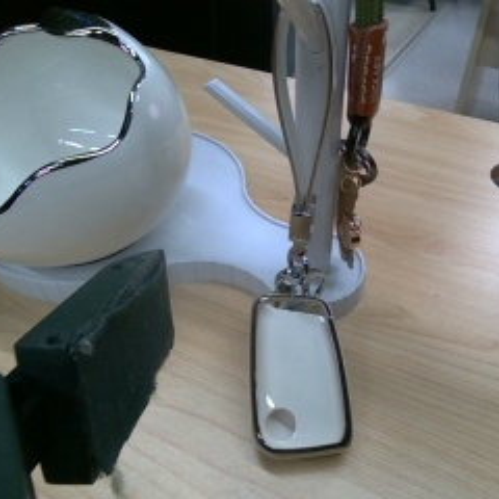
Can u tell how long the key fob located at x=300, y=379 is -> Roughly 0.061 m.
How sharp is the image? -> Slightly soft and grainy.
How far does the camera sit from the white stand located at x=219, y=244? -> Roughly 0.258 m.
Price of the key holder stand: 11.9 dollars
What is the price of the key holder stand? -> The key holder stand costs 11.9 dollars.
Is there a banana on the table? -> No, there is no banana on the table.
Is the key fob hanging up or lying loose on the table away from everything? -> The key fob is hanging from the stand by its strap.
